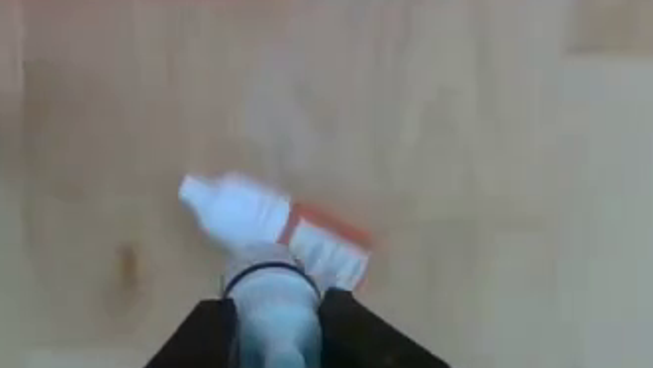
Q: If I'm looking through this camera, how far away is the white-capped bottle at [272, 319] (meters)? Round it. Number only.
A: 0.09
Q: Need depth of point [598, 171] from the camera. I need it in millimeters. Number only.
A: 187
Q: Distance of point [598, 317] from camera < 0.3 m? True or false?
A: True
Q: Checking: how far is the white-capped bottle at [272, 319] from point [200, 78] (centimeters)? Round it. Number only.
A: 8
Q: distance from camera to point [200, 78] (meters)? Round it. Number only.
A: 0.15
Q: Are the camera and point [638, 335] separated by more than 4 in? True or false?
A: True
